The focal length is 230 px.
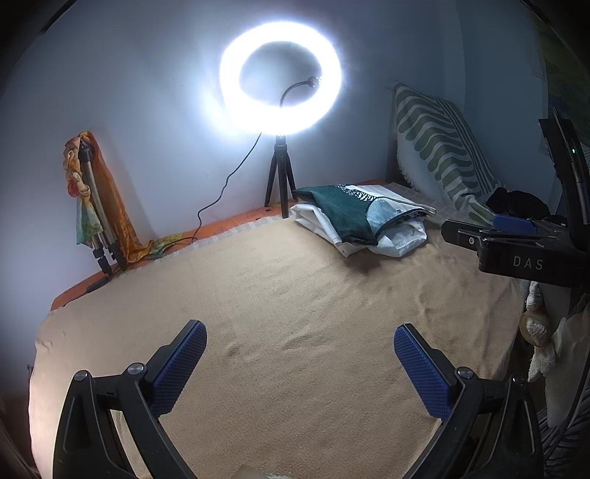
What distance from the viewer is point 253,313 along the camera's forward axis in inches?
12.70

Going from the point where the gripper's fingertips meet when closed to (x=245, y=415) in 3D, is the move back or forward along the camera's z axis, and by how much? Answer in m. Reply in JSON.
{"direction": "forward", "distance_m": 0.067}

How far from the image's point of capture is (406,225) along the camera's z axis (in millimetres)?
442

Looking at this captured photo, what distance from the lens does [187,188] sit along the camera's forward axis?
18.90 inches

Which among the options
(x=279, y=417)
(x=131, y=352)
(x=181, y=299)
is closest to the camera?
(x=279, y=417)

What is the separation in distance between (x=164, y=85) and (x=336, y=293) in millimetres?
519

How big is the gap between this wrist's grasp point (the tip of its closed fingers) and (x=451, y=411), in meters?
0.099

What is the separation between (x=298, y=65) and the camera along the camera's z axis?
0.394 metres

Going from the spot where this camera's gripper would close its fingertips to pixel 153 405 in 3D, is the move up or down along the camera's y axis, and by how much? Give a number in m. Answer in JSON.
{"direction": "down", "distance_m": 0.019}

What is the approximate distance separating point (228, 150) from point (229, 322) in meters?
0.390

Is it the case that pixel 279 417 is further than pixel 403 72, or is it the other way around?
pixel 403 72

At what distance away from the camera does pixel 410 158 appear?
0.692 meters

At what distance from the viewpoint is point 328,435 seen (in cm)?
17.8

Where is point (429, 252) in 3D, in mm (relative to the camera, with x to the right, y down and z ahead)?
(267, -2, 405)

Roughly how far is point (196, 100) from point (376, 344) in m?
0.549

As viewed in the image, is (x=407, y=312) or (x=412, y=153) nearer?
(x=407, y=312)

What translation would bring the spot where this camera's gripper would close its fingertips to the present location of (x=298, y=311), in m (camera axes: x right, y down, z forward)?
(0.002, 0.049, 0.192)

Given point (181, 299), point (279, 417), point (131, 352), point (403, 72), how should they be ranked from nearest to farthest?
1. point (279, 417)
2. point (131, 352)
3. point (181, 299)
4. point (403, 72)

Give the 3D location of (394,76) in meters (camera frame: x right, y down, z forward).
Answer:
(0.352, -0.642, 0.579)

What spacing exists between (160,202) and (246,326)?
0.371 metres

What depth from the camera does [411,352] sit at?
85 millimetres

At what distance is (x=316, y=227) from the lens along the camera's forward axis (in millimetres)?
466

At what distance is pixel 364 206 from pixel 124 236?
53.8 cm

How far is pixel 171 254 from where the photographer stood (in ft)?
1.518

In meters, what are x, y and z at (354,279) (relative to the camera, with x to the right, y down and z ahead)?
(0.094, 0.042, 0.367)

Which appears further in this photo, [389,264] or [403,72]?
[403,72]

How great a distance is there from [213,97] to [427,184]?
0.709 metres
